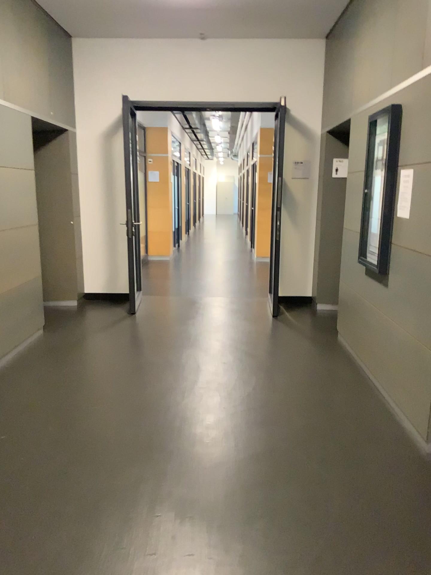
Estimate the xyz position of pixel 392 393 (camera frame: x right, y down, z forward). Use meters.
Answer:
(1.16, 0.71, 3.15)

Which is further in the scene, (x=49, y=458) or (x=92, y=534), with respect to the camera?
(x=49, y=458)

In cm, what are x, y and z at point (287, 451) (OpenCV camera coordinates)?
(40, 92, 266)

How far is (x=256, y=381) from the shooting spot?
11.9 ft

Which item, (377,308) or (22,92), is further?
(22,92)

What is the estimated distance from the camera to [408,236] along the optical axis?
2.96m

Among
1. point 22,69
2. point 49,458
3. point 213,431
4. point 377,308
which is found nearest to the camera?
point 49,458

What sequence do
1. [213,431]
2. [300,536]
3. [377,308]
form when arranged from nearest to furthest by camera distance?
[300,536]
[213,431]
[377,308]

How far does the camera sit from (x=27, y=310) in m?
4.34

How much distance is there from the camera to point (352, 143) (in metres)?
4.14

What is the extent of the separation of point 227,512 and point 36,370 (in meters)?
2.22

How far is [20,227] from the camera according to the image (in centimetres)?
419

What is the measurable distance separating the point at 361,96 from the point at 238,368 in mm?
2427

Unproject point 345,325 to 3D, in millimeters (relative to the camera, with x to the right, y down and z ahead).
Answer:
(1209, 373, 4469)

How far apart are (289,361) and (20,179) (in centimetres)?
279

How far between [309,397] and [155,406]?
1.08m

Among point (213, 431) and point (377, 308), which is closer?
point (213, 431)

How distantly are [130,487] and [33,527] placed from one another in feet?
1.52

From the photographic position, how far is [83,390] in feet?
11.2

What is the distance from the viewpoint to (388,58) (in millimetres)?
3262

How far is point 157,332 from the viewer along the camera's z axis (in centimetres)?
479

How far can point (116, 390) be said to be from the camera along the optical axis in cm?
344

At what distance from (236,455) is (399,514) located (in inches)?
33.8
